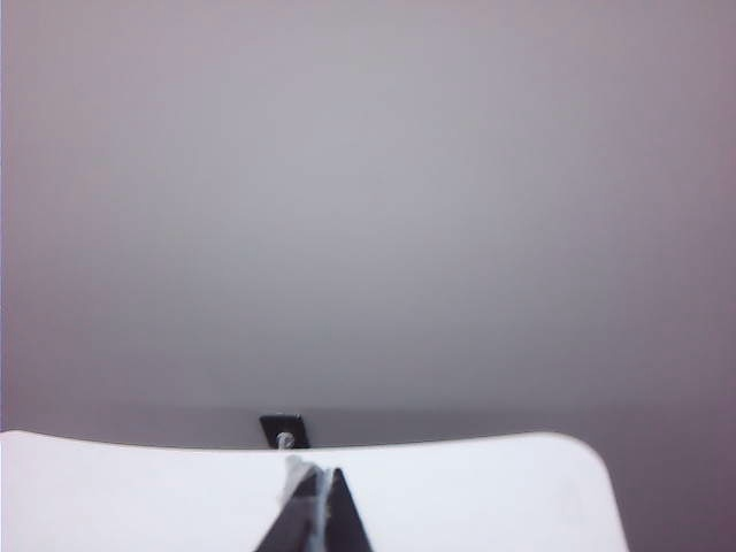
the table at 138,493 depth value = 55.2 centimetres
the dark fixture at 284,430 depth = 102.8 centimetres
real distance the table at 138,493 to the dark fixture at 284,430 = 48.7 centimetres
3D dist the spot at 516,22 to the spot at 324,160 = 31.1 centimetres
